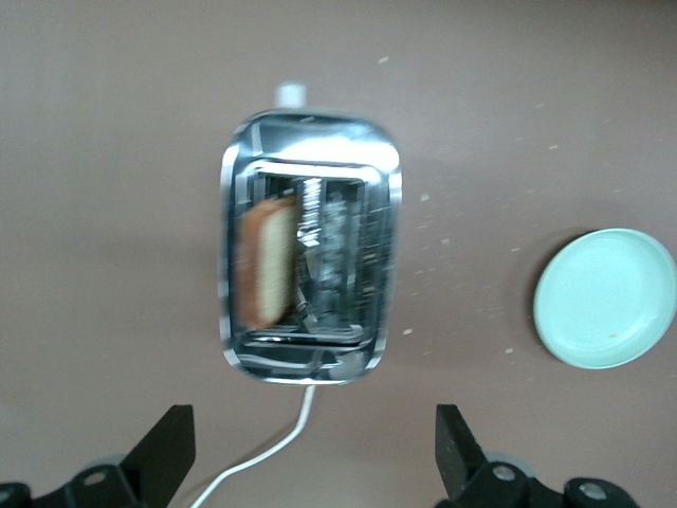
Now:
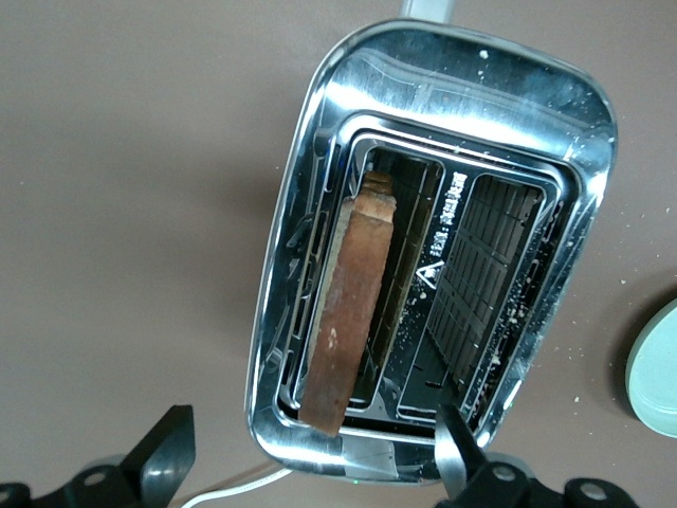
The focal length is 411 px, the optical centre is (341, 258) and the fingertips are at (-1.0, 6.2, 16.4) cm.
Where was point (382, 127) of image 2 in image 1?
[266, 164]
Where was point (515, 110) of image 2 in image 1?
[332, 143]
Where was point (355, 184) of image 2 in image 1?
[261, 197]
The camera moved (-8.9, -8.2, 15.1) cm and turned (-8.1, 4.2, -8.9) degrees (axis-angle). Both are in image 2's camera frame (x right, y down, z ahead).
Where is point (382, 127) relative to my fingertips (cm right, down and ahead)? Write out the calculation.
Match in image 1: (266, 164)
Lens distortion: small
With the camera's turn undone = (266, 164) rotated by (8.1, -4.2, 8.9) degrees = (251, 85)
Parallax in x = 251 - 382 = -131 px
Pixels from centre = 251 - 341 = -90 px
Depth = (focal length * move right - pixels from centre * move ahead) / parallax = (411 * (-8.9) - (-90) * 15.1) / (-131) = (-3657.9 - (-1359)) / (-131) = -2298.9 / (-131) = 17.5 cm
Right of the camera = (x - centre x) * depth / focal length = (382 - 341) * 17.5 / 411 = 1.7 cm
Down from the camera = (y - centre y) * depth / focal length = (127 - 258) * 17.5 / 411 = -5.6 cm
From the fingertips = (right, down, depth) - fingertips = (1.7, -5.6, 17.5) - (-1.0, 6.2, 16.4) = (2.7, -11.8, 1.1) cm
Between the fingers? no
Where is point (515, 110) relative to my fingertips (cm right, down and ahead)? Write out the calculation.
Match in image 1: (332, 143)
Lens distortion: small
With the camera's turn undone = (332, 143) rotated by (8.1, -4.2, 8.9) degrees = (324, 75)
Parallax in x = 324 - 515 = -191 px
Pixels from centre = 324 - 341 = -17 px
Depth = (focal length * move right - pixels from centre * move ahead) / parallax = (411 * (-8.9) - (-17) * 15.1) / (-191) = (-3657.9 - (-256.7)) / (-191) = -3401.2 / (-191) = 17.8 cm
Right of the camera = (x - centre x) * depth / focal length = (515 - 341) * 17.8 / 411 = 7.5 cm
Down from the camera = (y - centre y) * depth / focal length = (110 - 258) * 17.8 / 411 = -6.4 cm
From the fingertips = (right, down, depth) - fingertips = (7.5, -6.4, 17.8) - (-1.0, 6.2, 16.4) = (8.5, -12.6, 1.4) cm
Between the fingers? no
